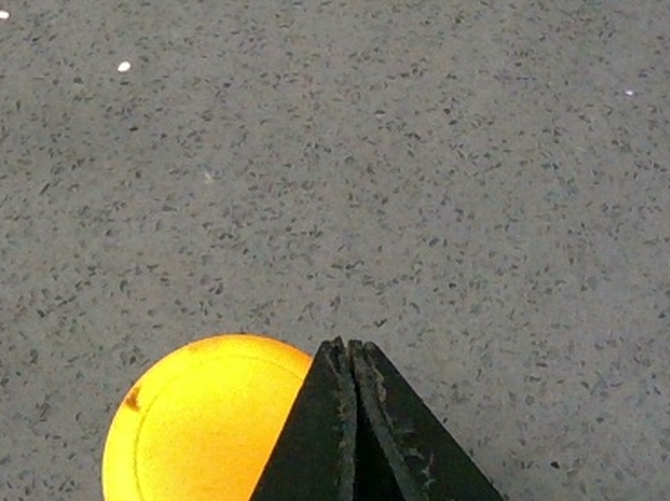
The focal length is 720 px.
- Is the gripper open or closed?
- Closed, fingertips together
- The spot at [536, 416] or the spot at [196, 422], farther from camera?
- The spot at [536, 416] is deeper.
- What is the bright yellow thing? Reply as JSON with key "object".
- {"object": "round disc or lid"}
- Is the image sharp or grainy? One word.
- Grainy
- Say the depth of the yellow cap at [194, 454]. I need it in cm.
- 10.1 cm, roughly.
